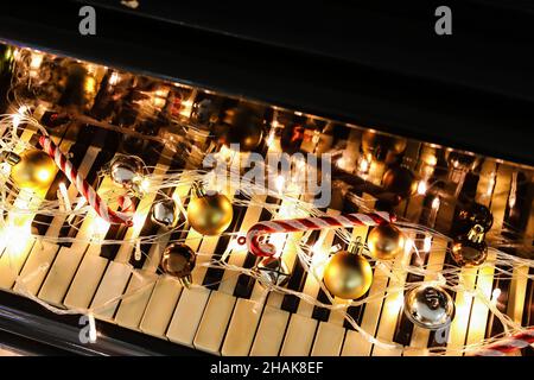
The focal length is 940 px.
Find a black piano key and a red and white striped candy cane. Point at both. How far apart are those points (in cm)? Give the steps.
Black piano key: pixel (122, 228), depth ≈ 78.8 cm
Red and white striped candy cane: pixel (307, 226), depth ≈ 76.2 cm
Difference across the image ≈ 15.4 cm
Depth difference = 78.8 − 76.2 = 2.6 cm
Total distance = √(difference across the image² + depth difference²) = √(15.4² + 2.6²) = 15.6 cm
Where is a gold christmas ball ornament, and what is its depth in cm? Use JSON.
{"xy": [210, 213], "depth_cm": 75.0}
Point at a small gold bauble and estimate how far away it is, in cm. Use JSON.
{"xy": [348, 276], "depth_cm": 73.8}
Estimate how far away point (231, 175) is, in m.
0.793
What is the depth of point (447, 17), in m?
0.665
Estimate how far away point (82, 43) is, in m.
0.659
